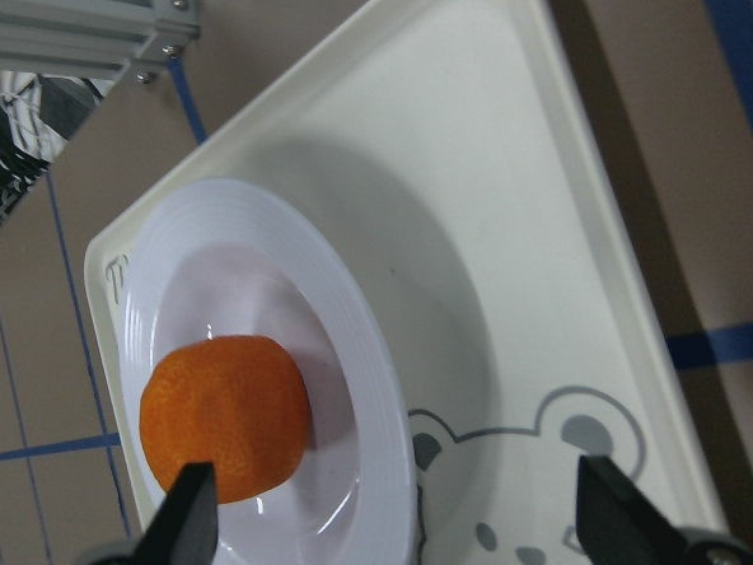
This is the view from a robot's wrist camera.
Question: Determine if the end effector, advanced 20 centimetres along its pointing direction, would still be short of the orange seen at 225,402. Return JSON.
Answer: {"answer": false}

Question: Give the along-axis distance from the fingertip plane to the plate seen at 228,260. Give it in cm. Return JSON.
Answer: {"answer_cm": 12.9}

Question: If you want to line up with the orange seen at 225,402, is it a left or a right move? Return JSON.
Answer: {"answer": "left"}

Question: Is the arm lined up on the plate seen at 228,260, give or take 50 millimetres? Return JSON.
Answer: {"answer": false}

